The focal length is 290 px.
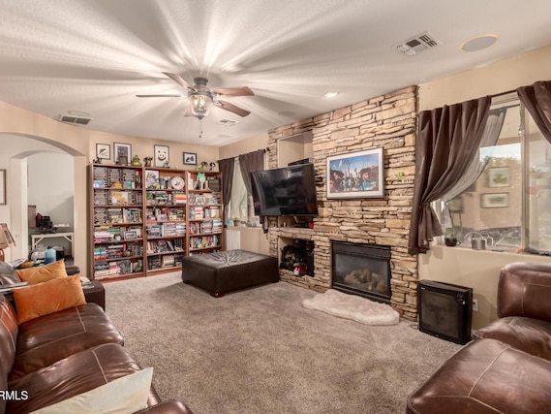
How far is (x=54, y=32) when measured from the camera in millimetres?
2113

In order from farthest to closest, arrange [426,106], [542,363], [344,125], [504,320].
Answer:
1. [344,125]
2. [426,106]
3. [504,320]
4. [542,363]

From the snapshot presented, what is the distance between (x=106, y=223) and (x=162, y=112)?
8.02 feet

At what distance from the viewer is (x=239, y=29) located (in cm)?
216

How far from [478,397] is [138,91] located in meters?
3.88

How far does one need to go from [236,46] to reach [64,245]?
767 centimetres

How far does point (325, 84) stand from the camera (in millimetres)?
3230

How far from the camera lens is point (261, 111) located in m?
4.13

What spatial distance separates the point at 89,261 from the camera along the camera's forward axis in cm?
511

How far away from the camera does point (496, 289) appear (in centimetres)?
278

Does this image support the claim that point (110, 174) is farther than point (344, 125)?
Yes

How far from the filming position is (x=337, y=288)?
4221 millimetres

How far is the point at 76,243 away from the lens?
4.90m

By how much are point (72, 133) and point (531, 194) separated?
6.15 m

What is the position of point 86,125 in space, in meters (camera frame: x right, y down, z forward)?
(-3.13, -1.35, 4.70)

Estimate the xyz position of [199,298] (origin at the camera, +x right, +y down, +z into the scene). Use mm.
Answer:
(-1082, 1299, 4086)

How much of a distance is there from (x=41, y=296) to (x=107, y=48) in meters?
2.11

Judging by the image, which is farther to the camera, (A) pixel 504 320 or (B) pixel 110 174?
(B) pixel 110 174

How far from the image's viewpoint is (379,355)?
8.41ft

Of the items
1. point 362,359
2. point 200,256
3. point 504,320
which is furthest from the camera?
point 200,256

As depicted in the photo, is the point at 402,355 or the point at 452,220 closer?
the point at 402,355

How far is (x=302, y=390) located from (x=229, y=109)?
108 inches

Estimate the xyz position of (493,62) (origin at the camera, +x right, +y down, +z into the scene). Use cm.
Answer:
(208, -138, 280)
